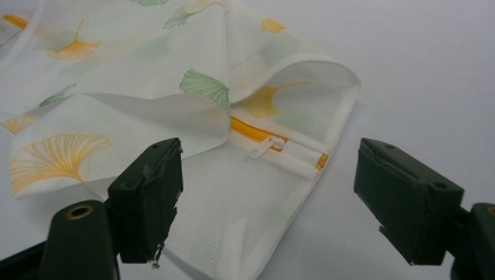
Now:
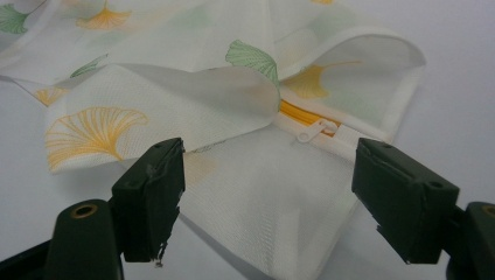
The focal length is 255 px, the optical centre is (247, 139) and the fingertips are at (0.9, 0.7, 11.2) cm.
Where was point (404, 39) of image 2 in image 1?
[340, 63]
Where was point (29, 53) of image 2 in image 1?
[1, 83]
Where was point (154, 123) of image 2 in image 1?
[117, 146]
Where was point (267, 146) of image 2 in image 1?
[222, 163]
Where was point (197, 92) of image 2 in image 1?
[157, 117]
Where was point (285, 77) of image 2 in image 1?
[240, 99]
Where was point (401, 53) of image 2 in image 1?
[340, 74]
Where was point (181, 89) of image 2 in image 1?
[142, 115]
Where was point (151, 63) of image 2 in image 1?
[113, 92]
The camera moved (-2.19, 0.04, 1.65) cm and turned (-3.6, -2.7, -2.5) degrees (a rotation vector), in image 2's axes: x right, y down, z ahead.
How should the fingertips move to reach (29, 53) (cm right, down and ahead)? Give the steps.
Match in image 1: (1, 83)
Lens distortion: small
Corrected for the turn = (1, 83) rotated by (3.6, 2.7, 2.5) degrees = (22, 59)
Parallax in x = 22 - 29 = -7 px, too small to triangulate
Depth by eye ≈ 22.3 cm
Right of the camera ≈ -19.2 cm
Down from the camera ≈ -7.7 cm
Offset = (right, down, depth) - fingertips = (-19.2, -7.7, 22.3) - (0.9, 0.7, 11.2) = (-20.1, -8.4, 11.1) cm
Between the fingers? no
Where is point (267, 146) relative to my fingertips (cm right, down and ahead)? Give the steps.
Match in image 1: (222, 163)
Lens distortion: small
Corrected for the turn = (222, 163) rotated by (3.6, 2.7, 2.5) degrees = (233, 146)
Parallax in x = 233 - 267 = -34 px
Pixels from centre = 233 - 247 = -14 px
Depth = (focal length * move right - pixels from centre * move ahead) / parallax = (255 * (-2.19) - (-14) * 1.65) / (-34) = (-558.45 - (-23.1)) / (-34) = -535.35 / (-34) = 15.7 cm
Right of the camera = (x - centre x) * depth / focal length = (267 - 247) * 15.7 / 255 = 1.2 cm
Down from the camera = (y - centre y) * depth / focal length = (146 - 139) * 15.7 / 255 = 0.4 cm
Offset = (right, down, depth) - fingertips = (1.2, 0.4, 15.7) - (0.9, 0.7, 11.2) = (0.3, -0.3, 4.5) cm
Between the fingers? no
